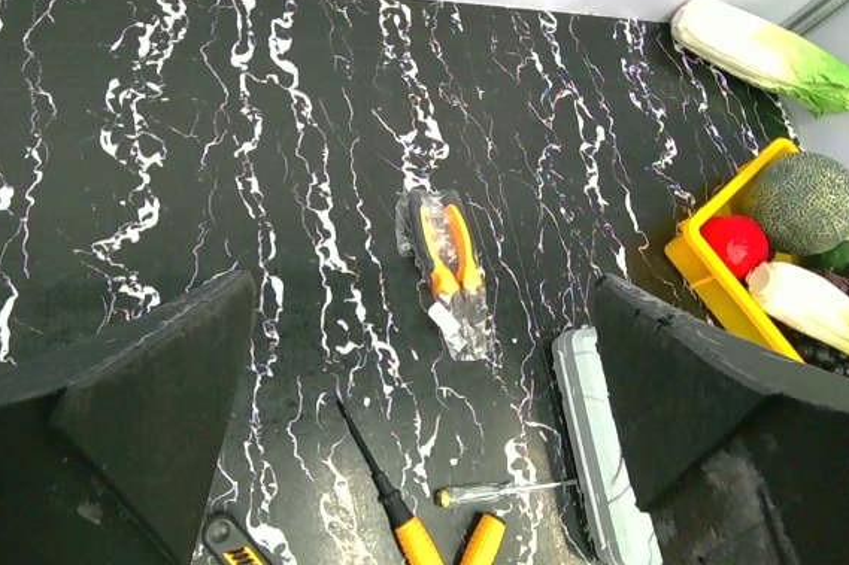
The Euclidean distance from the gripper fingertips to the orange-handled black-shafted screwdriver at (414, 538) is 0.374 m.
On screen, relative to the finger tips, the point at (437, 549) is lower.
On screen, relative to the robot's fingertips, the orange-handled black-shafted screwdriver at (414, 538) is lower.
